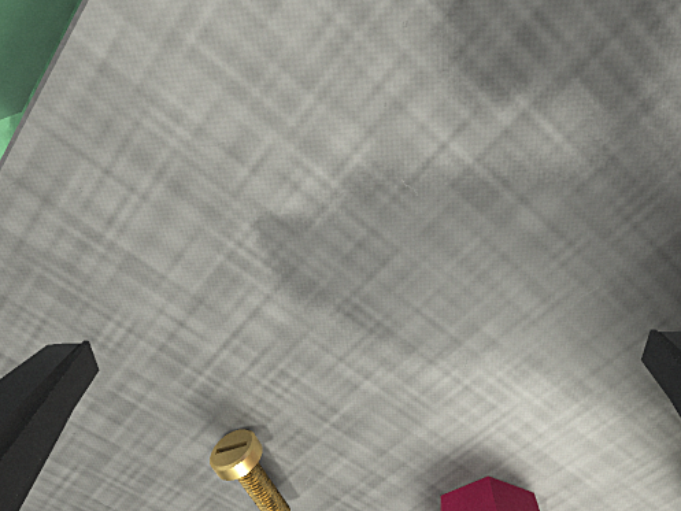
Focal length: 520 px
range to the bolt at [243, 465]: 185 mm
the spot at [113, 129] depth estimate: 149 mm
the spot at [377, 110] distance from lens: 143 mm
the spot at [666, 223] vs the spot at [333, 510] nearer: the spot at [666, 223]
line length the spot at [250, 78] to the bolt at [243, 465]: 130 mm
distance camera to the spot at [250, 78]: 141 mm
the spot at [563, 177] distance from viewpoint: 149 mm
